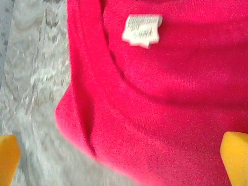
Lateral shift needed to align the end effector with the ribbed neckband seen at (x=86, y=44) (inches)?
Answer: 1.1 in left.
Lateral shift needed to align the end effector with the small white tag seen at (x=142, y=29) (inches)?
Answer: 0.6 in right.
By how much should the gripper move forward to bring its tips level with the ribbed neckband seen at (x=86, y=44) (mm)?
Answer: Approximately 100 mm.
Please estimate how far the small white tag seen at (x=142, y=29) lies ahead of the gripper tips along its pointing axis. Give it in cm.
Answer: Approximately 5.5 cm.
